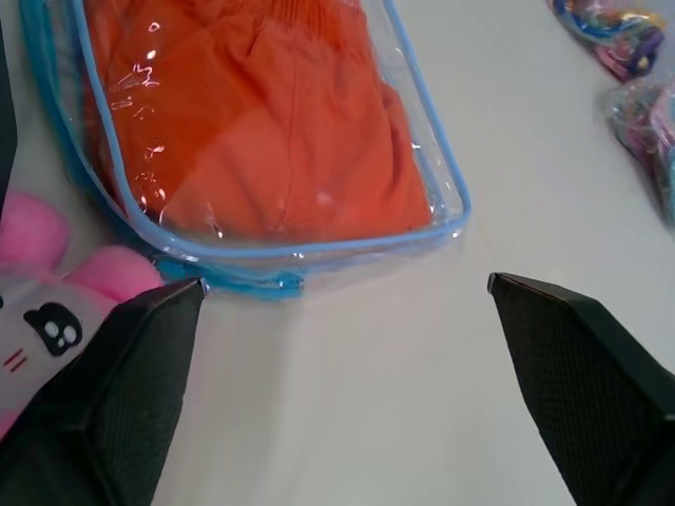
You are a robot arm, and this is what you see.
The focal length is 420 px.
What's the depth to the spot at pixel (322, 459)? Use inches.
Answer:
7.0 in
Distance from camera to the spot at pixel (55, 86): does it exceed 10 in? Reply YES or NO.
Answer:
NO
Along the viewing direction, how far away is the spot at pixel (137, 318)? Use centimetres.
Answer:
7.1 cm
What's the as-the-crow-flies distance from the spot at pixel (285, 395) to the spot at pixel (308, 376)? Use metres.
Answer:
0.014 m
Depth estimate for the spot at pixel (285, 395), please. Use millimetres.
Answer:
184 mm
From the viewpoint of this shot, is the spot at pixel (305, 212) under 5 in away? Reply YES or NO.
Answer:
NO
